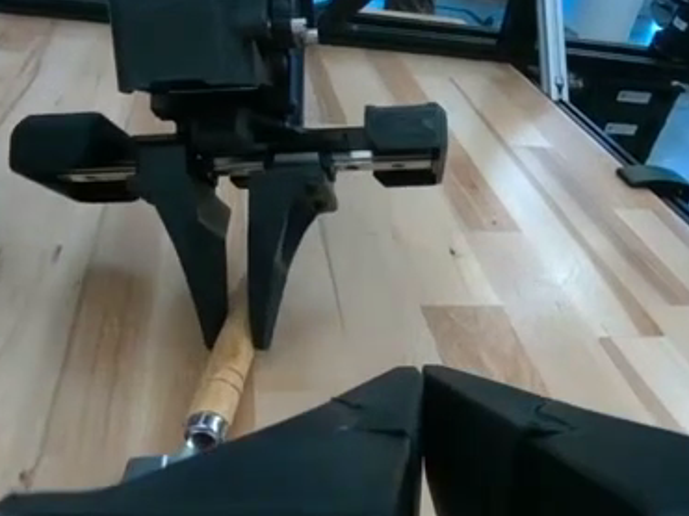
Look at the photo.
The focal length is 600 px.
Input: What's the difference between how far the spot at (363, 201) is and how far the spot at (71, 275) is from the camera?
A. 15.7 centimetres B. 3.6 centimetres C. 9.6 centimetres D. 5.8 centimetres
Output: C.
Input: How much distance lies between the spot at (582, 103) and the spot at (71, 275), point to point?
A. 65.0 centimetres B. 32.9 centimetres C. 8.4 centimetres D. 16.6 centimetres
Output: A.
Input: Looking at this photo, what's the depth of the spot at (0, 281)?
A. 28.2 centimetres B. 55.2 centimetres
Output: A.
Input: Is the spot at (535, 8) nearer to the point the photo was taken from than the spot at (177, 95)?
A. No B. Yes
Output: A.
